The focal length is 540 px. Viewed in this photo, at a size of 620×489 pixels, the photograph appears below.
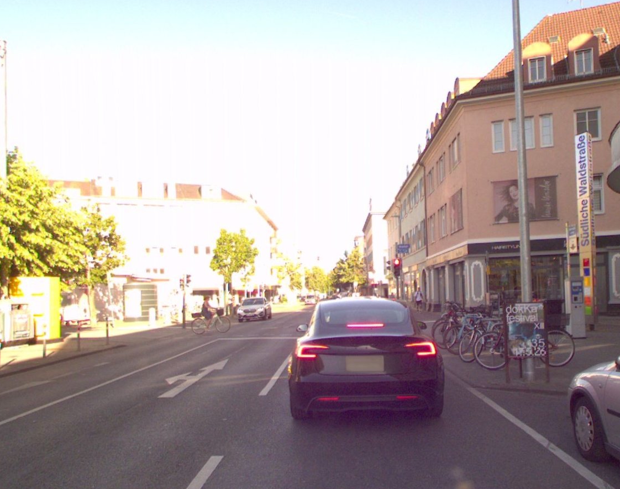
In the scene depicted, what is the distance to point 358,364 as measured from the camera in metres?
5.72

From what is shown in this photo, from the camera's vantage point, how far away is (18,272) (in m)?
20.6

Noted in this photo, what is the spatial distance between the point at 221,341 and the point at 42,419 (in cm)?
1131

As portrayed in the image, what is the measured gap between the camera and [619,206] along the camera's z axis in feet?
79.9

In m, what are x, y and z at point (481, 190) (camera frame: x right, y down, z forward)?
(8.75, -2.64, 27.01)

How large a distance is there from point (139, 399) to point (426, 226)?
110 feet

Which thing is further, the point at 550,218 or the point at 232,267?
the point at 232,267

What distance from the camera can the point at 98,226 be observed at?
1366 inches

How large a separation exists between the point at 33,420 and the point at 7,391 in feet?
11.7

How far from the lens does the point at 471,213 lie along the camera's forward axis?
88.9 ft

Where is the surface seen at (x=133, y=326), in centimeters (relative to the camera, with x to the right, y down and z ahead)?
(-1023, 482, 3167)

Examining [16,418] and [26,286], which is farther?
[26,286]

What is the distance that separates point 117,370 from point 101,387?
260 centimetres

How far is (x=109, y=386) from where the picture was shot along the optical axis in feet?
31.5

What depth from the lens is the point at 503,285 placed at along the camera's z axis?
1247 inches

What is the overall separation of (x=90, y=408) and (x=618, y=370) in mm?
6736

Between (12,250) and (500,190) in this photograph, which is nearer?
(12,250)

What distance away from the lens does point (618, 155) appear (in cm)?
1019

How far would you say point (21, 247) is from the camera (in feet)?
66.1

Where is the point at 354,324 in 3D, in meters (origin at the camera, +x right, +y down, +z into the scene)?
(0.51, 0.88, 5.84)

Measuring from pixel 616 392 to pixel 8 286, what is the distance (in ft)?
68.8

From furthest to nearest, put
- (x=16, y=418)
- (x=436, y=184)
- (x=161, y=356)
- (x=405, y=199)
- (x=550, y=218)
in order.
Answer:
(x=405, y=199)
(x=436, y=184)
(x=550, y=218)
(x=161, y=356)
(x=16, y=418)

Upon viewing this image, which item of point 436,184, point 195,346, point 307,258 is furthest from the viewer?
point 307,258
